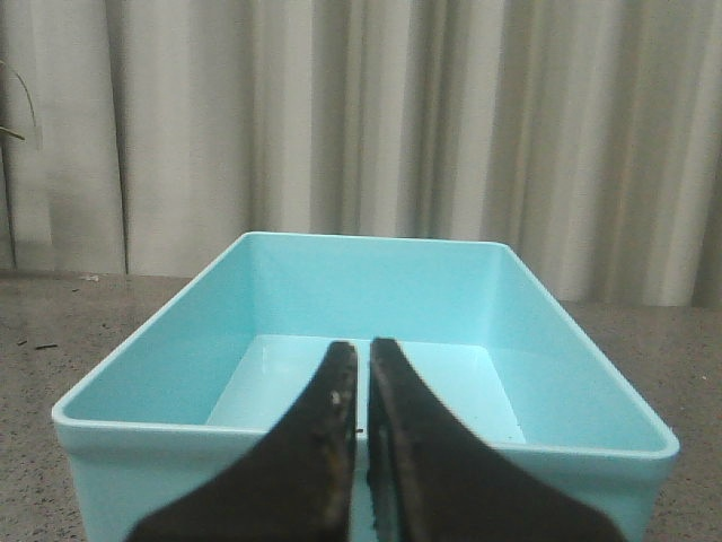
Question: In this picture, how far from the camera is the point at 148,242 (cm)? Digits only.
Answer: 68.1

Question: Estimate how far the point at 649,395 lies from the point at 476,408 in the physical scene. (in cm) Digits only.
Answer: 15.1

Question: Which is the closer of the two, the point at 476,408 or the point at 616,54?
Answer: point at 476,408

